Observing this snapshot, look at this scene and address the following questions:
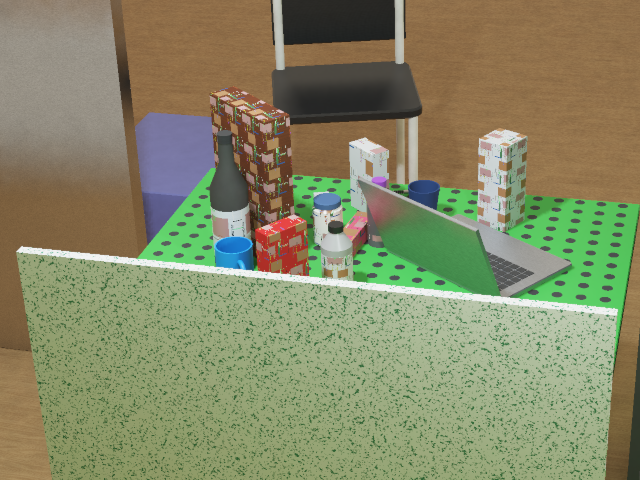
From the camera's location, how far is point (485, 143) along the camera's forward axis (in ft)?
9.269

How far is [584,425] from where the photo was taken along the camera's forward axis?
2.193 metres

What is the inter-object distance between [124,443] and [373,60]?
3.467 m

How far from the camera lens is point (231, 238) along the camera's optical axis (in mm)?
2685

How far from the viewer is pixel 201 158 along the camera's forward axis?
427.1 centimetres

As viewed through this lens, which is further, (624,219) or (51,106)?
(51,106)

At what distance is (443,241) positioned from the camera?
8.542ft

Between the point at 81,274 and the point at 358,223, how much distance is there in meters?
0.722

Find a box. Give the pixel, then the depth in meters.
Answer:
(502, 179), 2.830 meters

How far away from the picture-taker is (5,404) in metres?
3.544

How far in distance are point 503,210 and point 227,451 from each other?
82.6 centimetres

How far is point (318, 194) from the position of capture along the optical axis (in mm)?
2980

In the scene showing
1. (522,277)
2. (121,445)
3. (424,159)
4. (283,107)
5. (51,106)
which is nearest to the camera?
(121,445)

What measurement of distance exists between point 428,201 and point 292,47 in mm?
3113

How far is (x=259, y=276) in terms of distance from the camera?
2.236 meters

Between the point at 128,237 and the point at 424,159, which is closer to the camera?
the point at 128,237

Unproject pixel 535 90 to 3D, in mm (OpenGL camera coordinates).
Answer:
(841, 584, -5345)

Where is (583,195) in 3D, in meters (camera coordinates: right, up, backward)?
(0.867, 0.146, -4.506)
